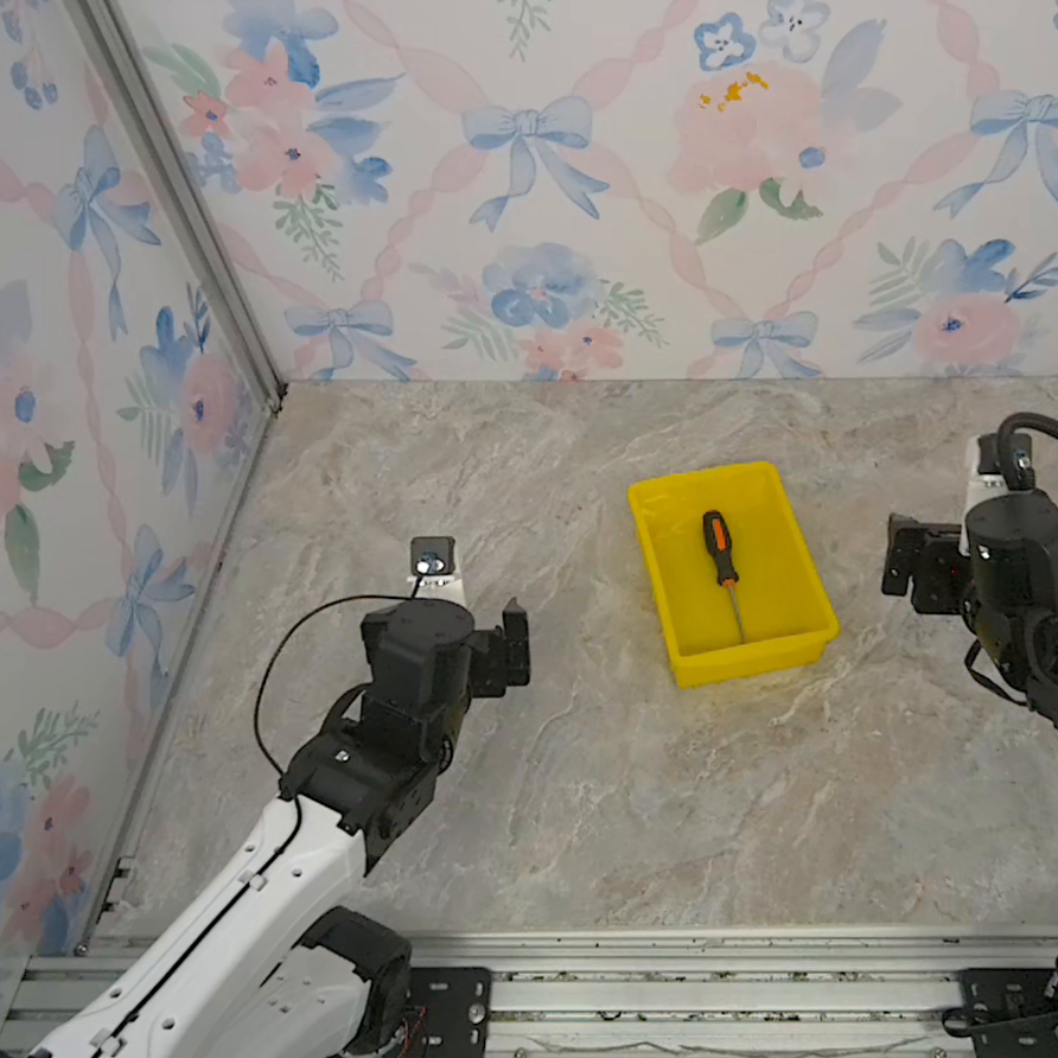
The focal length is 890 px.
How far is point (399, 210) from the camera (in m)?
1.048
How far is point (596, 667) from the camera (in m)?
0.965
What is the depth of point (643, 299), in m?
1.152
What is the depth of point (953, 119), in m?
0.967
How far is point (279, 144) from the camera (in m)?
0.985
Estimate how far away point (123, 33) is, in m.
0.878
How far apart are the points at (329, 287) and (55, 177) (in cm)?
34.1
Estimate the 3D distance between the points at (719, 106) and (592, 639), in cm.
59.9
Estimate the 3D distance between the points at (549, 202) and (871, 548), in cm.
56.1
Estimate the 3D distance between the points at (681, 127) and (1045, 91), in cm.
38.9
